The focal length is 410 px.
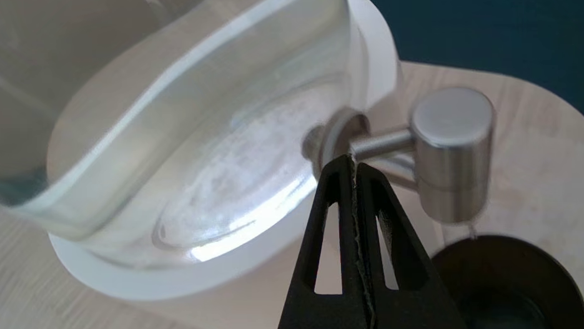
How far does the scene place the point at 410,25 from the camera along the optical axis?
0.973 m

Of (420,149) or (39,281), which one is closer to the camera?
(420,149)

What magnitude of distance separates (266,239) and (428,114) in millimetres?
79

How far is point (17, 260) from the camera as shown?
0.600 metres

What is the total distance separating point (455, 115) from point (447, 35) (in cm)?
89.8

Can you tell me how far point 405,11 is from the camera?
1.008 m

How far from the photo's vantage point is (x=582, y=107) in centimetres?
70.6

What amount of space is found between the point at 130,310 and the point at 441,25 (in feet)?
2.817

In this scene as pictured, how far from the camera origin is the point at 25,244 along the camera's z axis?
0.615 metres

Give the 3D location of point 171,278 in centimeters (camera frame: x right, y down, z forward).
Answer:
(-4.9, 4.7, 16.7)

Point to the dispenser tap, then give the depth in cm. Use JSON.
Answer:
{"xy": [452, 151], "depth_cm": 11.4}

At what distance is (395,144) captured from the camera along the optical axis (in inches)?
5.09

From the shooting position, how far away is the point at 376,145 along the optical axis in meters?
0.132

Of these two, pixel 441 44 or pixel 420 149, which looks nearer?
pixel 420 149

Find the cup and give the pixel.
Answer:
(508, 314)

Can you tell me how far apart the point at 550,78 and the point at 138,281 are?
837 mm

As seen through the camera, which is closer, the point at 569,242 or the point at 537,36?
the point at 569,242

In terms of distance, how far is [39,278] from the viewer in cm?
56.1

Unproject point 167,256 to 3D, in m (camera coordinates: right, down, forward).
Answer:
(-0.052, 0.039, 0.172)
